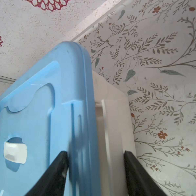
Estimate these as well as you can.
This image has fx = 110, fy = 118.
Give the lateral move that would center the gripper on the lid located at x=42, y=110.
left: 63 millimetres
Along the approach axis only, how far from the fingertips to the lid located at x=42, y=110?
49 millimetres
How far do you have to raise or lower the gripper, in its own frame, to point straight at the lid located at x=42, y=110?
up: 13 millimetres
